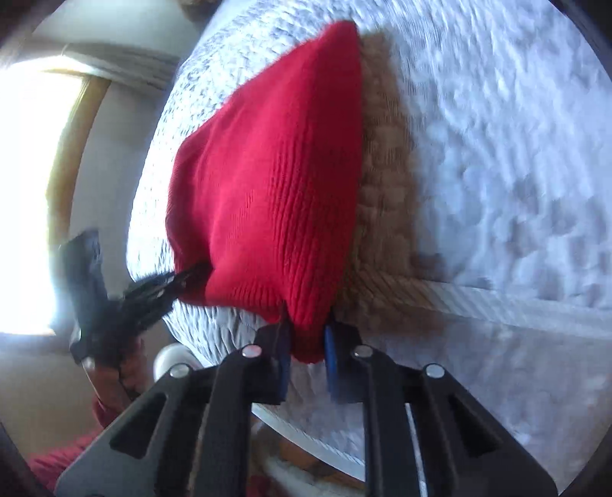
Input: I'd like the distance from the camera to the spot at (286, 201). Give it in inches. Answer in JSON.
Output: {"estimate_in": 5}
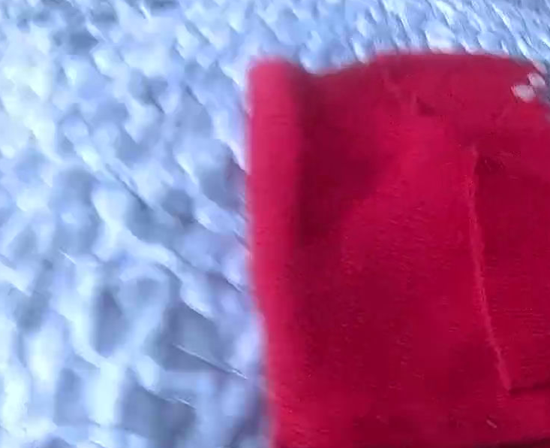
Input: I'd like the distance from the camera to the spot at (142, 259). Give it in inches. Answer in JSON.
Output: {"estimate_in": 6}
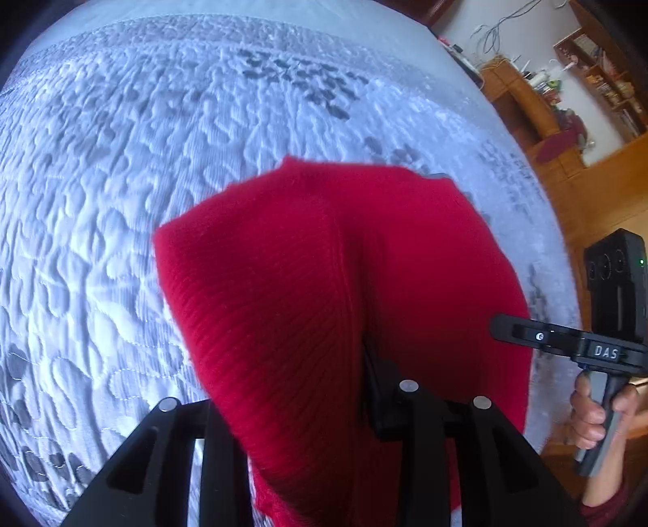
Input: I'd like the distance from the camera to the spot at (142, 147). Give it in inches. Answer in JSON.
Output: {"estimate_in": 6}
